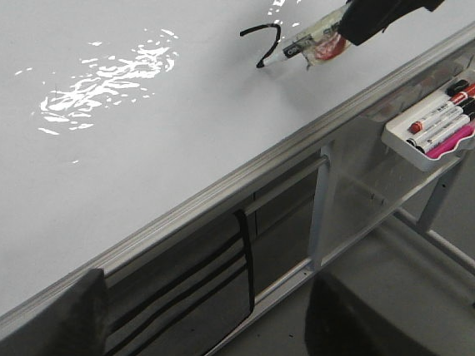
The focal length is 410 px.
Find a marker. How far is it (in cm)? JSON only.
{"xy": [307, 37], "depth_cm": 33.2}
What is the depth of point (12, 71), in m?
0.286
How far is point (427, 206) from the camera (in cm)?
108.7
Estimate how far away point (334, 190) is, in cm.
58.7
